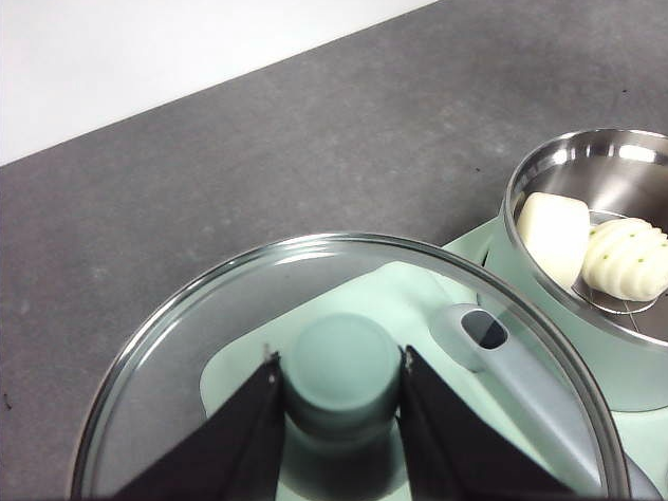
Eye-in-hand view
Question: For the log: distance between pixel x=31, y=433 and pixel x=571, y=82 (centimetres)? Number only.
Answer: 63.1

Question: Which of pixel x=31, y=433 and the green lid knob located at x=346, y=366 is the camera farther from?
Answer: pixel x=31, y=433

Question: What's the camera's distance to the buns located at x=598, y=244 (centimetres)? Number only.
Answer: 29.4

